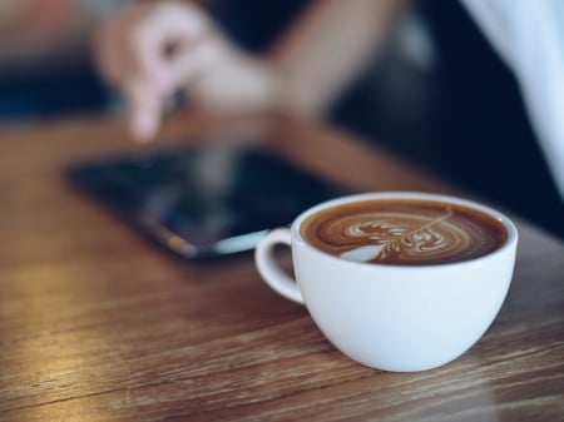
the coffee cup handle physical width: 2 cm
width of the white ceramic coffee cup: 11 cm
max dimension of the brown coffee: 10 cm
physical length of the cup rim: 10 cm
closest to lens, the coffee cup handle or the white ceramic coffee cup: the white ceramic coffee cup
